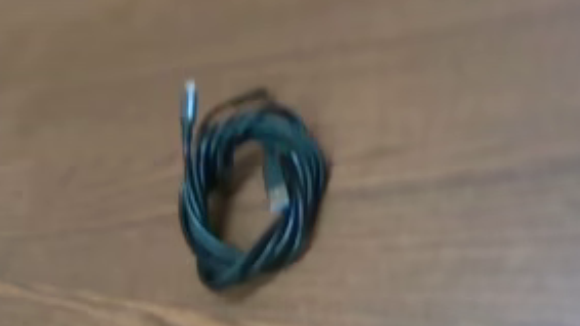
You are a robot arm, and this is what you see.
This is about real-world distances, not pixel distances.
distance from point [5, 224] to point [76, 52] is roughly 207 millimeters
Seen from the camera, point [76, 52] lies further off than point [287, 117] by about 257 millimeters.
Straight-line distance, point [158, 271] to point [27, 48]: 429 millimeters.
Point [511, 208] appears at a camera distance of 360 millimeters.
